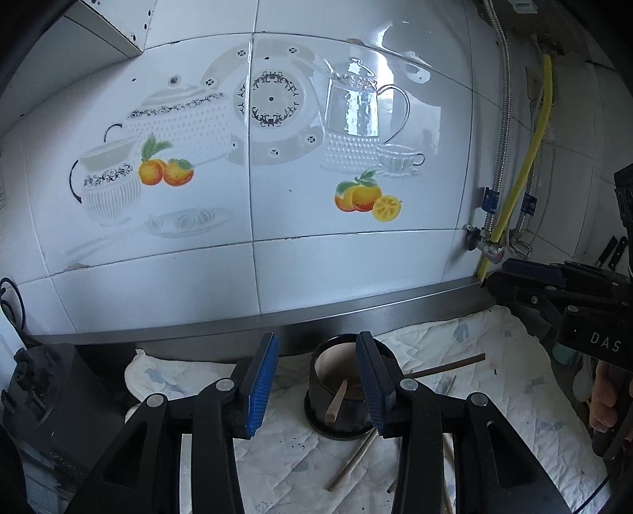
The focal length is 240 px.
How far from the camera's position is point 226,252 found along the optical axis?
27.5 centimetres

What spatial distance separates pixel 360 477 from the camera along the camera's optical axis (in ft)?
0.737

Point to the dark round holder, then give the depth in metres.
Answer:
[343, 395], 0.229 metres

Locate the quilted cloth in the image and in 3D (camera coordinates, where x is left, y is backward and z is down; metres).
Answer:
(495,392), at (-0.323, -0.315, 0.213)

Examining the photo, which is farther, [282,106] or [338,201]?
[338,201]

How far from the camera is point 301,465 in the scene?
23.9cm

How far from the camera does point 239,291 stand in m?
0.307

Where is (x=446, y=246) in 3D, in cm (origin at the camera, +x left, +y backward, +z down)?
(-22.6, -38.3, -4.9)

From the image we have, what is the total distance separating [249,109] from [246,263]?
181 mm

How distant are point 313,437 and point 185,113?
0.418m

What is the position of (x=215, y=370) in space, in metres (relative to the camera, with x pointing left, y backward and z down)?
(0.146, -0.312, 0.139)

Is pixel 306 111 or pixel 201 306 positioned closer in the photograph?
pixel 306 111

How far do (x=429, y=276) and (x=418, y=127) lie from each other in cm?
25.5

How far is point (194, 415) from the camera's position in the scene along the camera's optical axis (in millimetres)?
60

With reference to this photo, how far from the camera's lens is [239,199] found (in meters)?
0.249

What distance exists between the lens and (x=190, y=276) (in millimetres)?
274

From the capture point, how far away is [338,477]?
224 millimetres

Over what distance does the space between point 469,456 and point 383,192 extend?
301 millimetres
